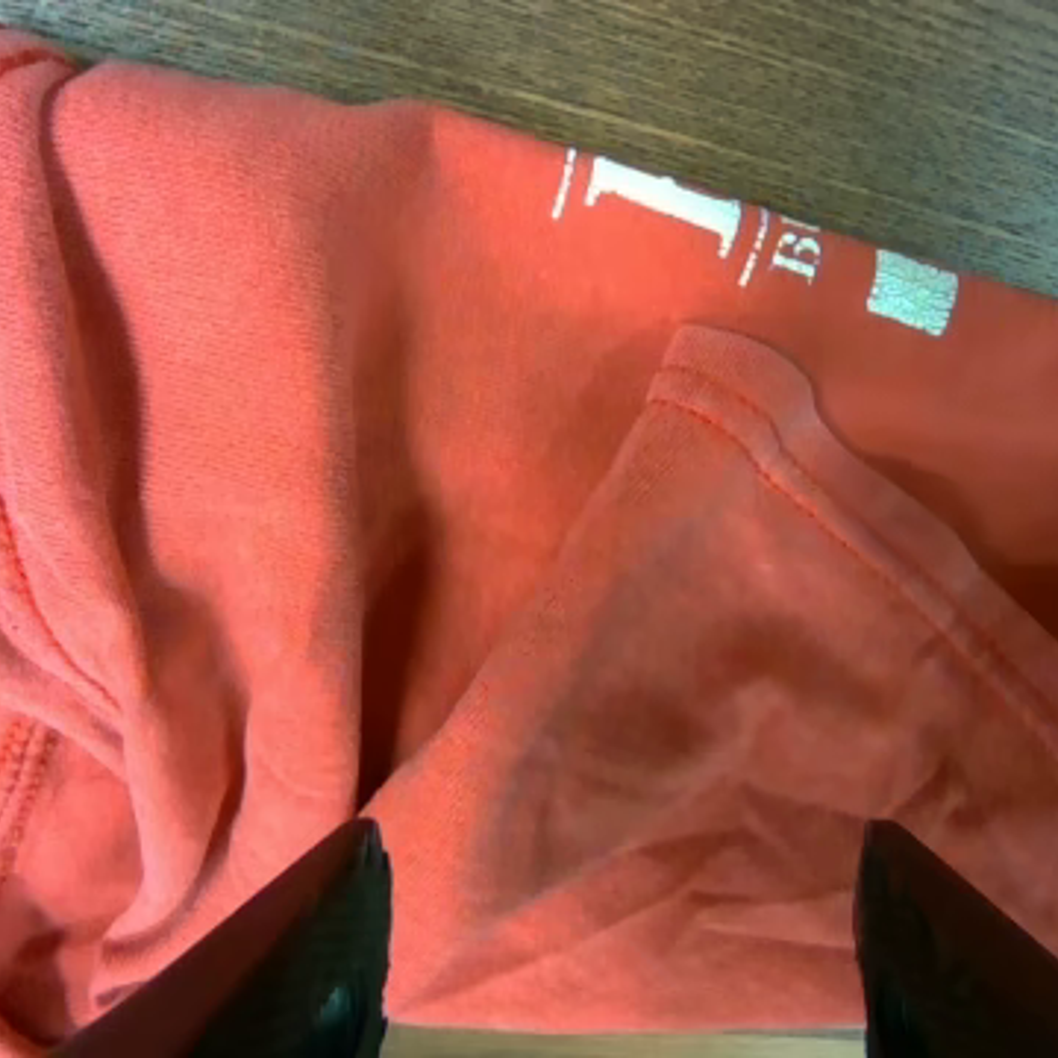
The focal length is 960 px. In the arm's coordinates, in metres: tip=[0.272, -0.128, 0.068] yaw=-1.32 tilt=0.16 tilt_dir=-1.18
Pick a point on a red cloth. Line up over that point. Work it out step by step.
Red cloth: at (489, 498)
Going straight down, the gripper lands at: (568, 606)
Error right in the picture ≈ -0.011 m
Error up in the picture ≈ 0.012 m
Picture right, in the arm's axes = (cos(yaw), sin(yaw)) = (cos(-1.32), sin(-1.32)) = (0.248, -0.969)
Picture up, in the arm's axes = (-sin(yaw), cos(yaw)) = (0.969, 0.248)
Move = error right × picture right + error up × picture up = -0.011 × (0.248, -0.969) + 0.012 × (0.969, 0.248) = (0.009, 0.014) m
New position = tip + move = (0.272, -0.128) + (0.009, 0.014) = (0.281, -0.114) m
Distance to move = √(0.009² + 0.014²) = 0.017 m
Lined up to begin with (within 0.02 m)? 0.017 < 0.02, so yes
